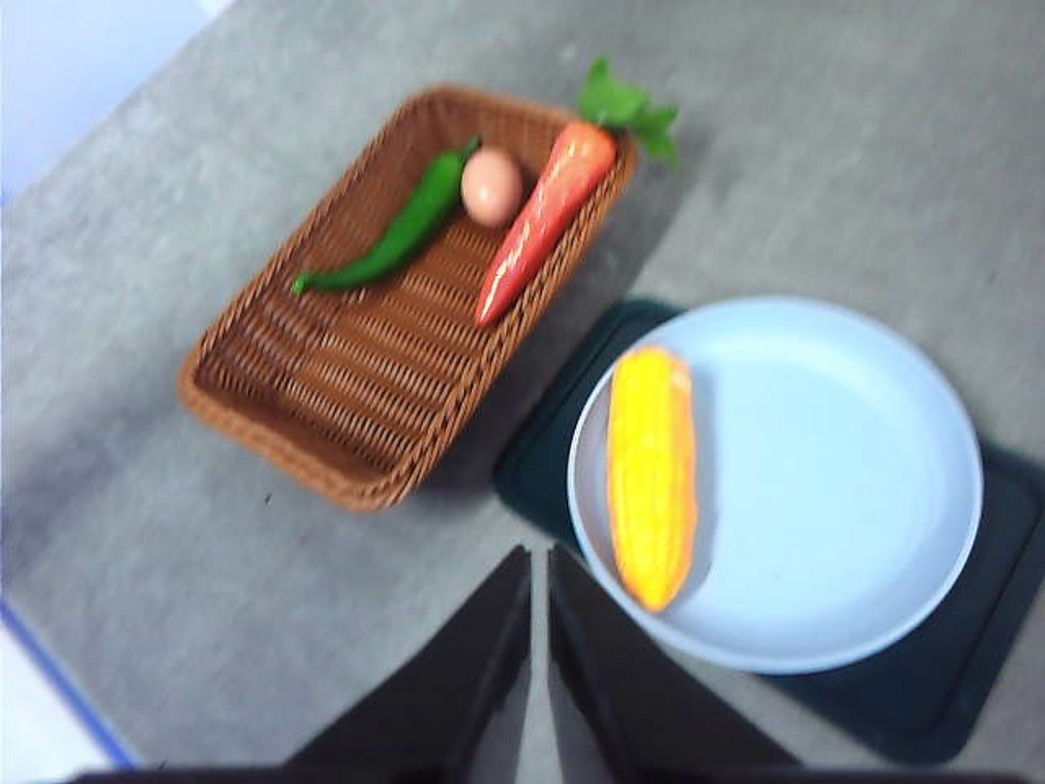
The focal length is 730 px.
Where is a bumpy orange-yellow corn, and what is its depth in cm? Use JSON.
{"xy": [650, 448], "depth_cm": 37.3}
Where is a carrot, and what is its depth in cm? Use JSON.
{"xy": [611, 105], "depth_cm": 45.1}
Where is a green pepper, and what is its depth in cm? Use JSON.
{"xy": [436, 196], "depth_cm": 51.9}
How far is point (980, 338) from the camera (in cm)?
41.0
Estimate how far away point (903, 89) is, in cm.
51.0
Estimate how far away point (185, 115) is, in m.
0.716
